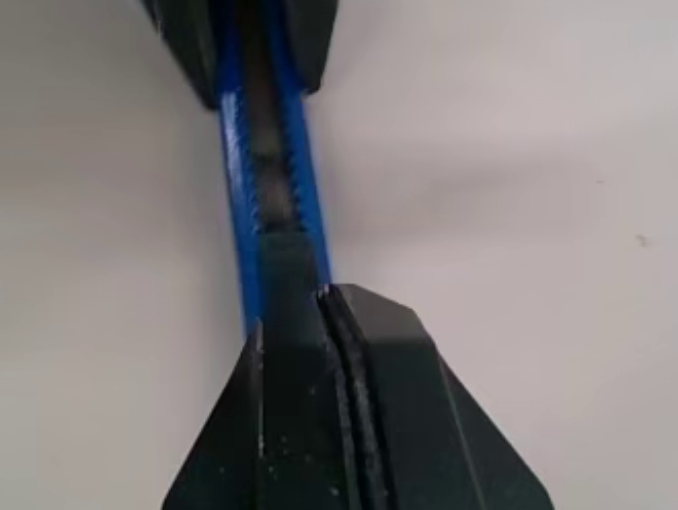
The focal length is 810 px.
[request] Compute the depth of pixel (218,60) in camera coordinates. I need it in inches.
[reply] around 5.3 in
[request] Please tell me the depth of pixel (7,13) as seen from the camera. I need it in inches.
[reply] around 5.5 in
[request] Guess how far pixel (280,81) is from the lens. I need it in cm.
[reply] around 13.4 cm
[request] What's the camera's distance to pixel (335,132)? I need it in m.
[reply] around 0.138 m
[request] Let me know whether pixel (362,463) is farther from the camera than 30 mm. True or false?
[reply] true
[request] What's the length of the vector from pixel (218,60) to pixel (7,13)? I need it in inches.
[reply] around 1.6 in
